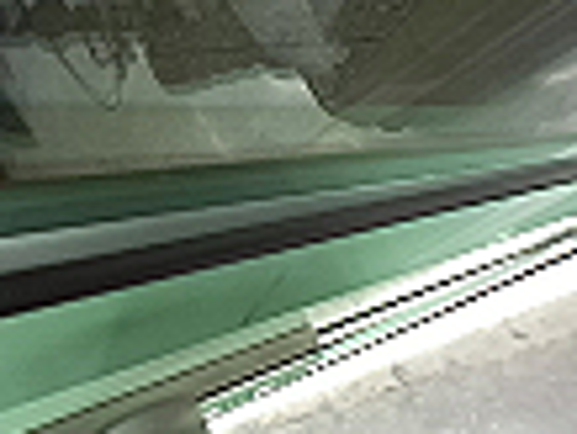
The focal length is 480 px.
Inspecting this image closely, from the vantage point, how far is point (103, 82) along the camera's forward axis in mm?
166

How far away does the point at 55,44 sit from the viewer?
0.15 m

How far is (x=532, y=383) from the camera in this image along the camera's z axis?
1.09 metres

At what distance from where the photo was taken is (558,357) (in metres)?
1.04

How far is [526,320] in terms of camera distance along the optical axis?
1076 mm

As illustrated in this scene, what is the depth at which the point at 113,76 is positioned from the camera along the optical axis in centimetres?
16.8

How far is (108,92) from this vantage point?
0.17m

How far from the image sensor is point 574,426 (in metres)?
1.03

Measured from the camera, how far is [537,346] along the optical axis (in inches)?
42.01
